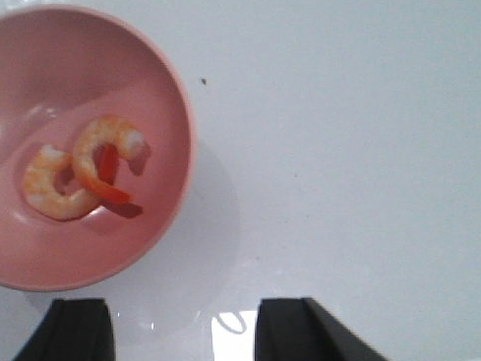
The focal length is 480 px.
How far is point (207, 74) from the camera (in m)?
0.29
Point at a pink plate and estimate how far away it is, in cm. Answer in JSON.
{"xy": [21, 86], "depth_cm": 26.7}
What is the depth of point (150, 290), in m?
0.28
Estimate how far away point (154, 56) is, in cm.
23.4
